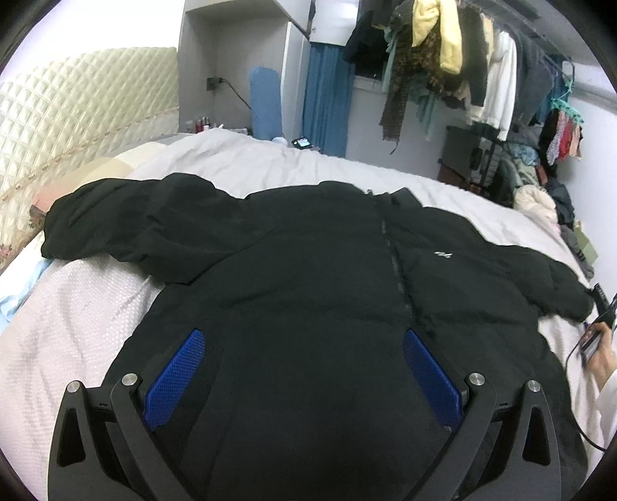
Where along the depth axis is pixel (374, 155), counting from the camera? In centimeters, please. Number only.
205.3
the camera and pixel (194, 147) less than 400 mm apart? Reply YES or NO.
NO
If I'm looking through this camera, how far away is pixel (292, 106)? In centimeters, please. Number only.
140.2
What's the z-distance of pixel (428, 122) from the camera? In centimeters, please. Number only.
131.6
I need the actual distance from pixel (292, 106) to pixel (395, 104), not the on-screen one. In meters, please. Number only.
0.699
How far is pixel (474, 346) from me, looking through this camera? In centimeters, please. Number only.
19.9
